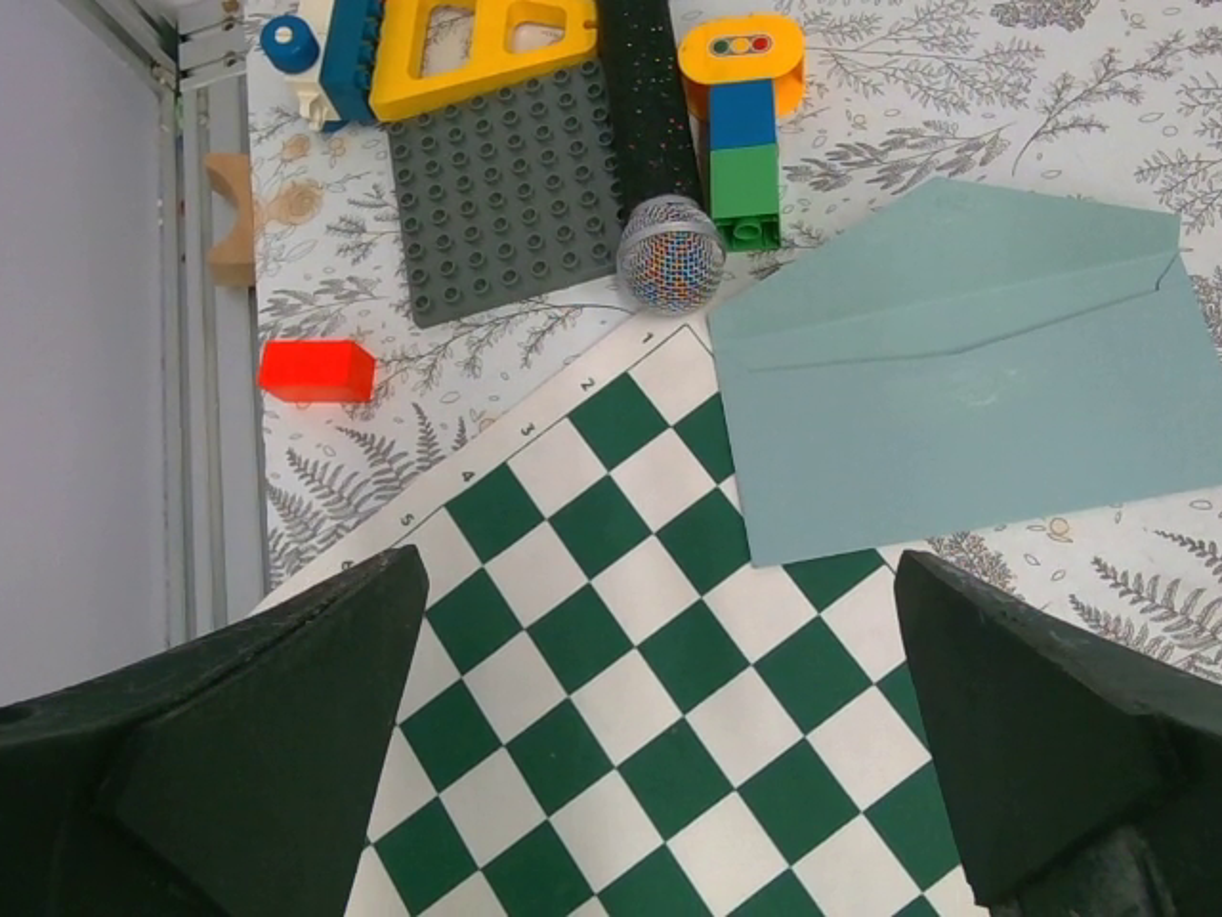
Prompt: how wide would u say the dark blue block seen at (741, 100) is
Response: roughly 3.1 cm

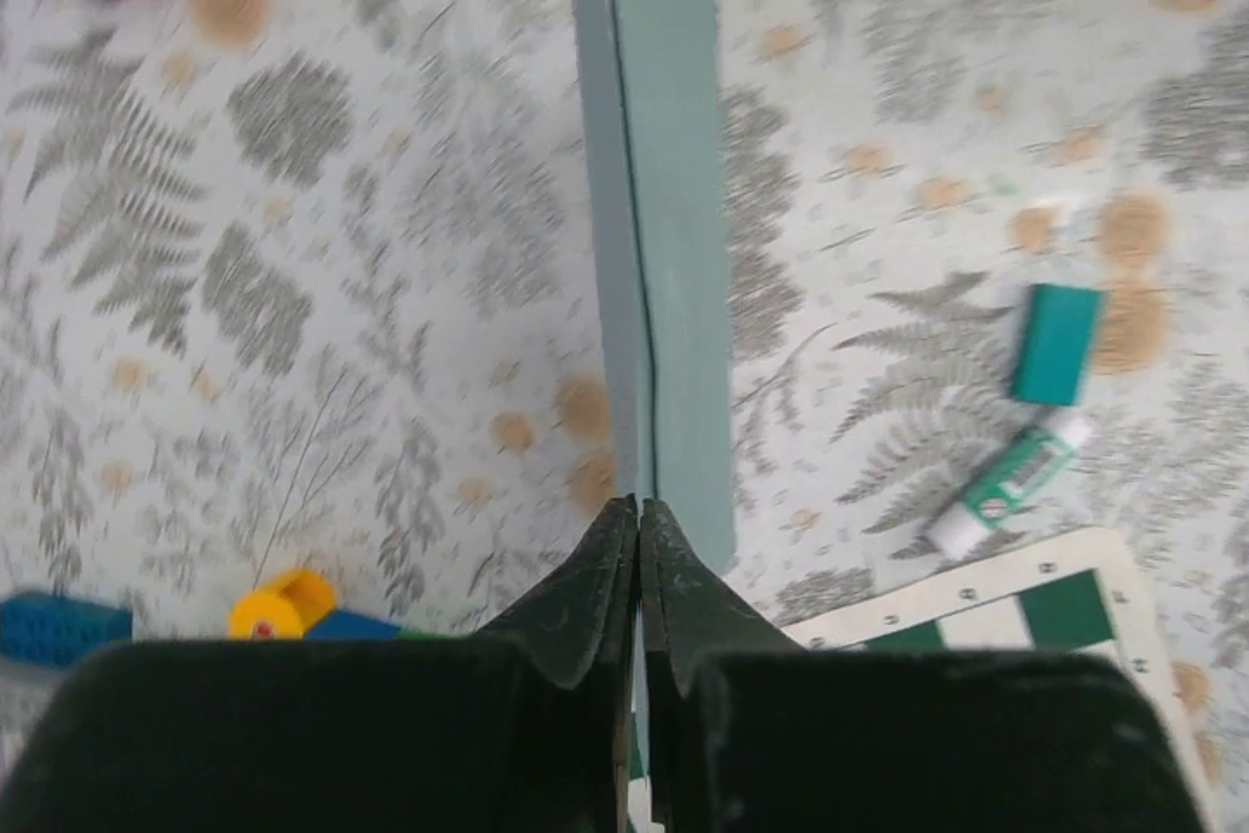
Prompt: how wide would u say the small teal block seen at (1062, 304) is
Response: roughly 2.7 cm

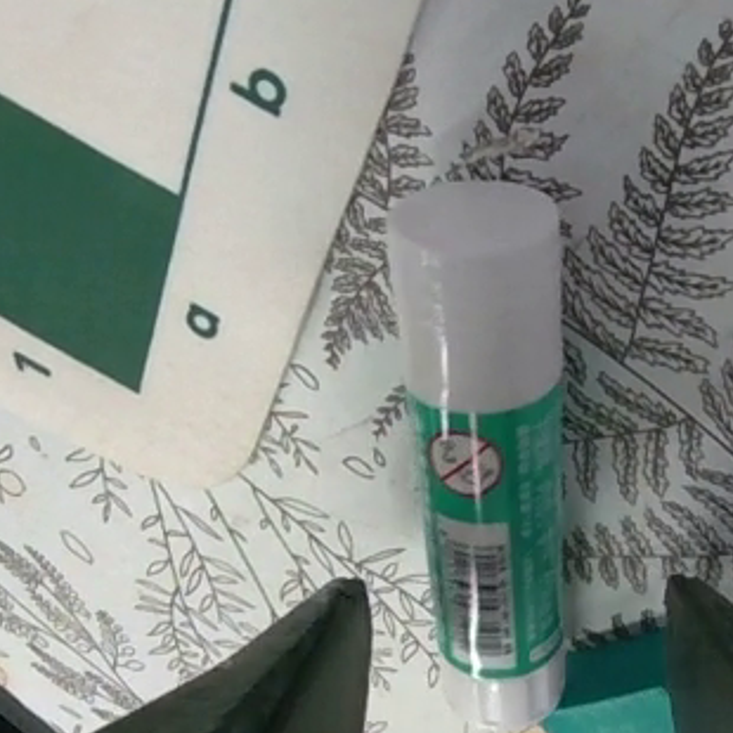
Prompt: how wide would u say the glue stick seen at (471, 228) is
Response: roughly 1.8 cm

